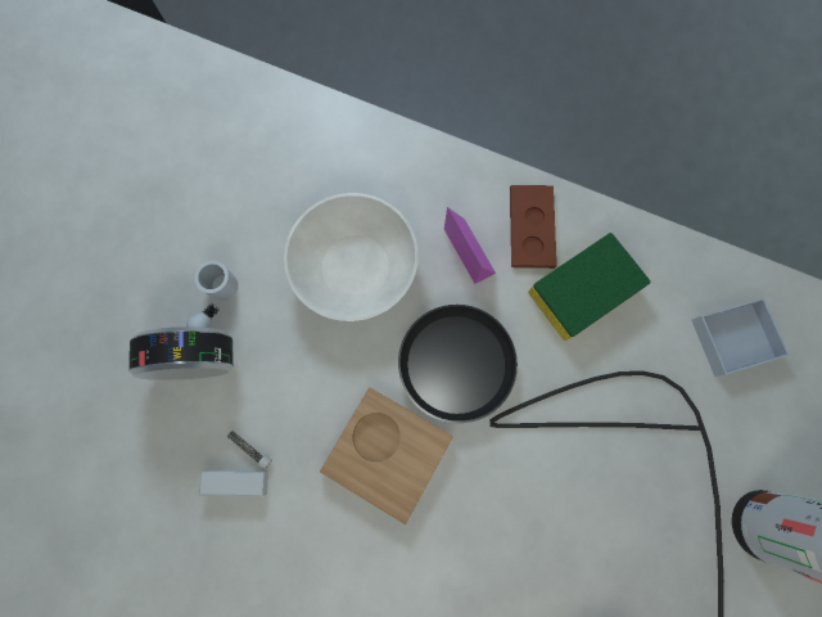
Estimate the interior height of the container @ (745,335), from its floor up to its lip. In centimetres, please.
1.7 centimetres
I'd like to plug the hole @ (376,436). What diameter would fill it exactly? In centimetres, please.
4.4 centimetres
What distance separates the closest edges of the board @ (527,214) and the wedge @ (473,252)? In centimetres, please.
1.7 centimetres
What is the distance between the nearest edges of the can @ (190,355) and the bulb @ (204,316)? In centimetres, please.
0.6 centimetres
